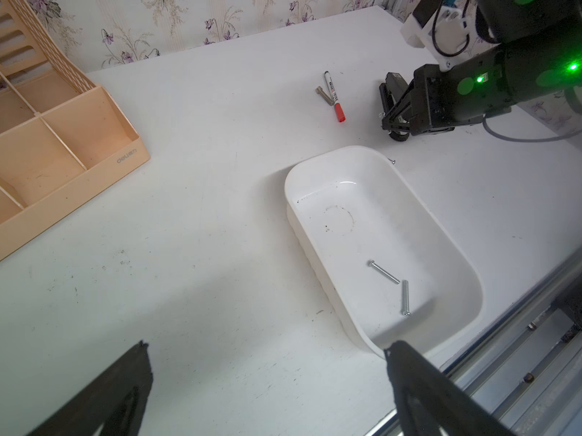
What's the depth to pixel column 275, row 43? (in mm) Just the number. 574
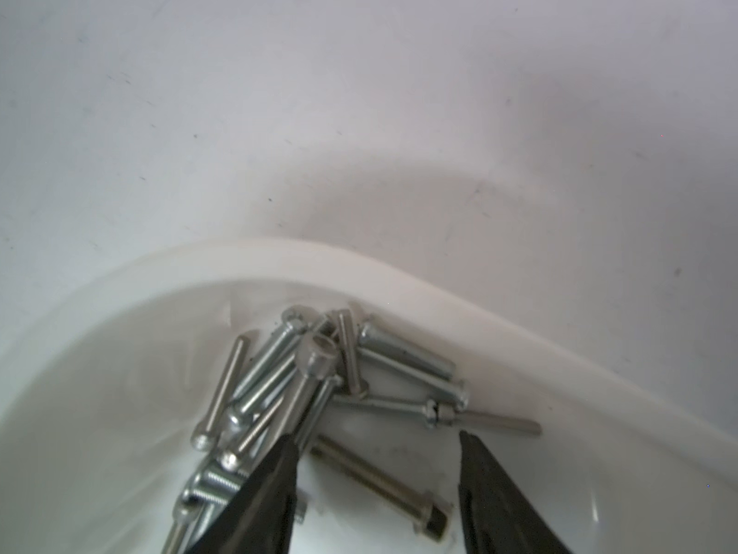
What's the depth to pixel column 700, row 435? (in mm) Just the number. 105
